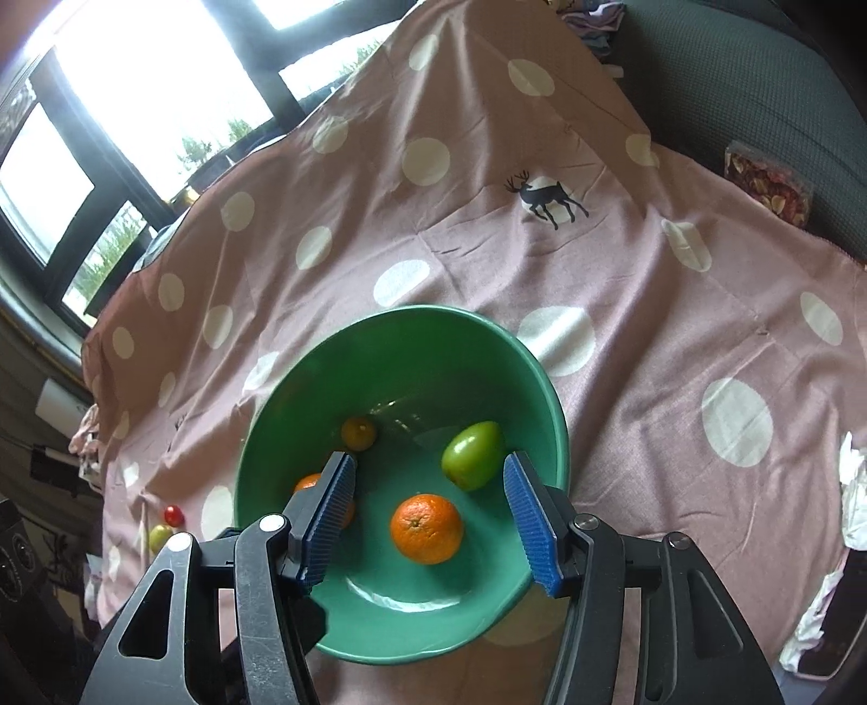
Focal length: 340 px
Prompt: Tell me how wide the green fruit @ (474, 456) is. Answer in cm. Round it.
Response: 4cm

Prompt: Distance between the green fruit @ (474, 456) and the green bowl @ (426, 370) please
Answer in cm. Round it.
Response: 7cm

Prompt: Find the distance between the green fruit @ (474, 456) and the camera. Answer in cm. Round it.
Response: 19cm

